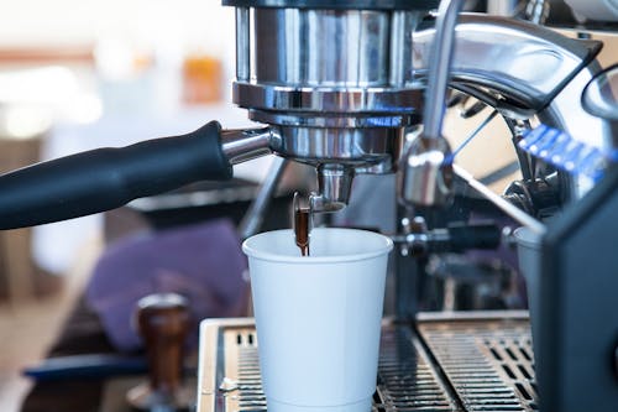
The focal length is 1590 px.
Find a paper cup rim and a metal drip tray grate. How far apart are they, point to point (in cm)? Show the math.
Paper cup rim: at (318, 259), depth: about 80.8 cm
Metal drip tray grate: at (401, 369), depth: about 94.4 cm
Difference across the image: about 8.6 cm
Depth difference = 94.4 - 80.8 = 13.6 cm
Total distance = sqrt(difference across the image^2 + depth difference^2) = sqrt(8.6^2 + 13.6^2) = 16.1 cm
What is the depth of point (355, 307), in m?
0.826
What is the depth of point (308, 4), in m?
0.777
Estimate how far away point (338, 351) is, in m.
0.831
